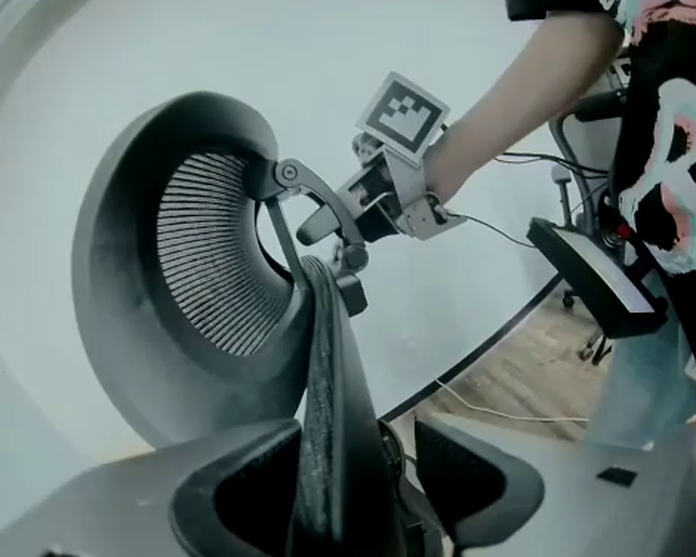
- how far is the spot at column 436, row 248 from the spot at column 388, row 289 in real life
- Somewhere around 25.3 centimeters.
- how far is the spot at column 464, row 282 from the spot at column 553, row 301 in real life
- Somewhere around 65.5 centimeters.
- how far is the spot at column 437, row 227 from the spot at column 504, row 292 in real life
- Somewhere around 99.8 centimeters.
- Between the spot at column 553, row 301 and the spot at column 520, row 378, which is further from where the shot was taken?
- Probably the spot at column 553, row 301.
- What depth does the camera see the spot at column 437, row 227 at?
- The camera is 23.7 centimeters from the spot at column 437, row 227.
